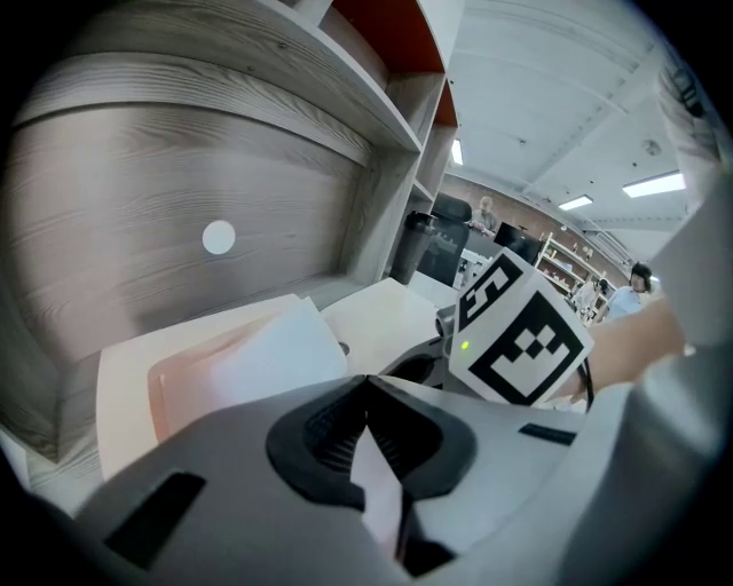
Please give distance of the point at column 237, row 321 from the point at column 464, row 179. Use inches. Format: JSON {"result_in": 227.7}
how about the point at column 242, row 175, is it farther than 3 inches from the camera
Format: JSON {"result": true}
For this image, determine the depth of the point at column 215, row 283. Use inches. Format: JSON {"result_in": 8.7}
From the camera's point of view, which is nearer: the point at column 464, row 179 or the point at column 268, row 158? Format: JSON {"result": "point at column 268, row 158"}
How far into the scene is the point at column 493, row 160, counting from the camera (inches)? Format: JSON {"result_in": 109.1}
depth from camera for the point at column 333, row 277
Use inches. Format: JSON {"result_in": 17.4}
